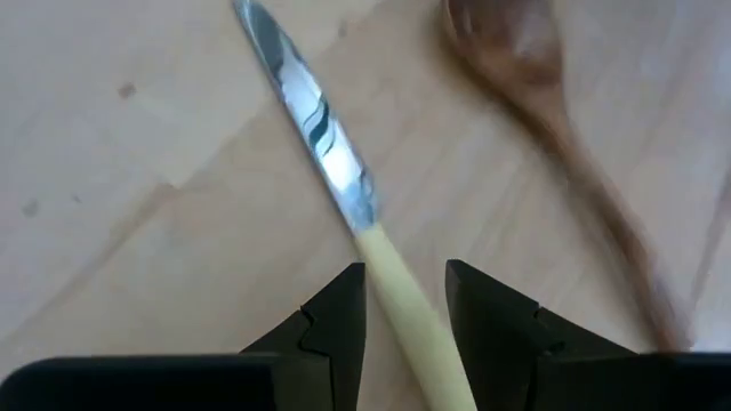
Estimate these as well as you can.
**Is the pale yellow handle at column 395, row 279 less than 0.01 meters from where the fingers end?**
no

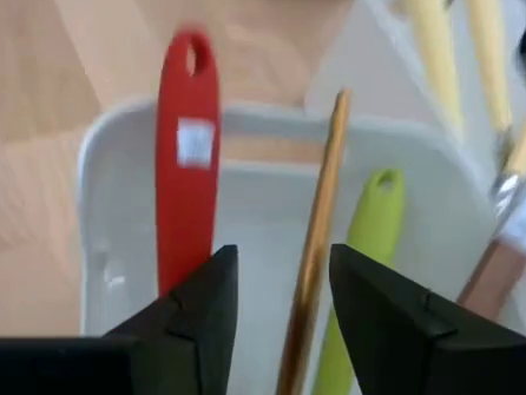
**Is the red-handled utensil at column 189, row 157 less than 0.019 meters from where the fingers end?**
no

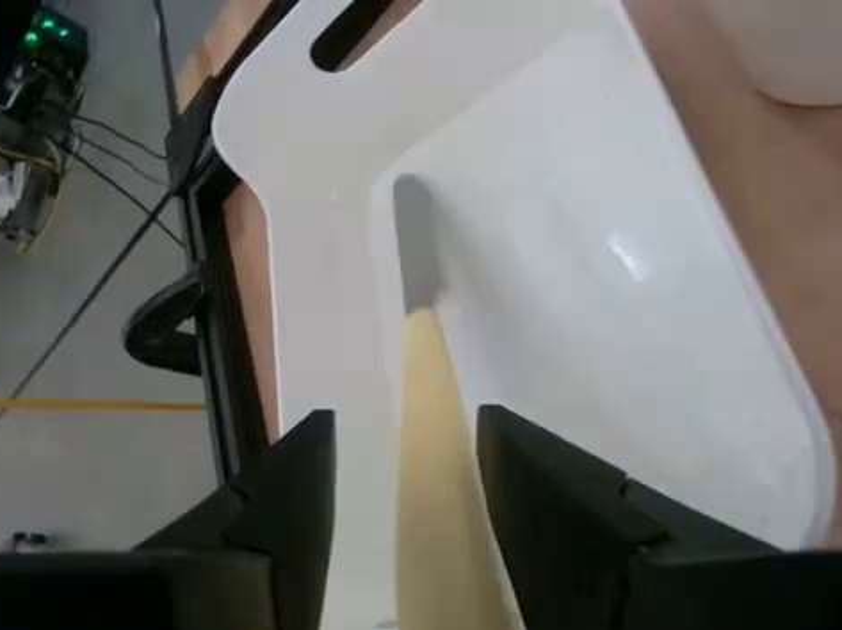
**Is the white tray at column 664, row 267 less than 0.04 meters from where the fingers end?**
no

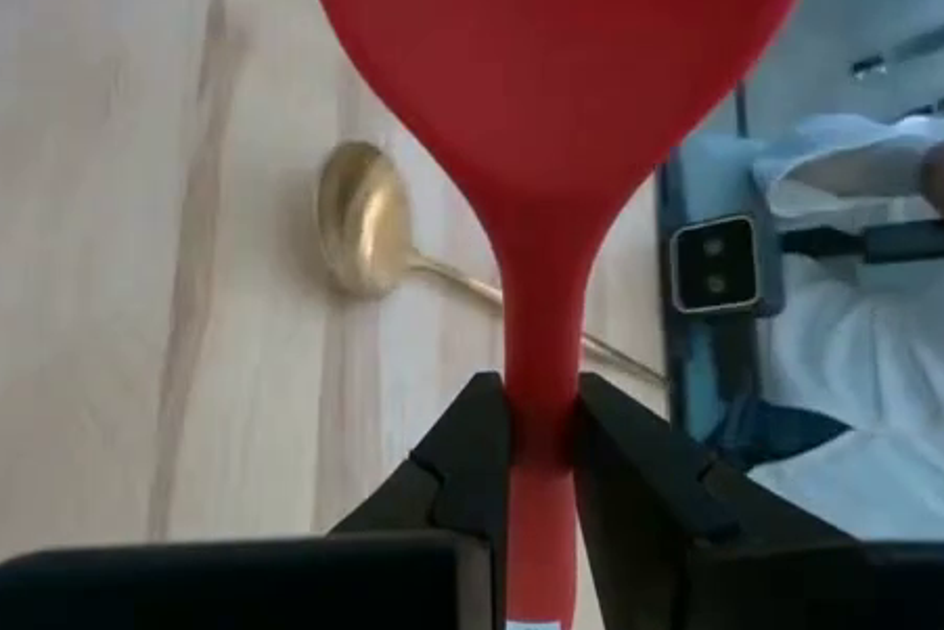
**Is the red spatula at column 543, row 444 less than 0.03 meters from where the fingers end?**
yes

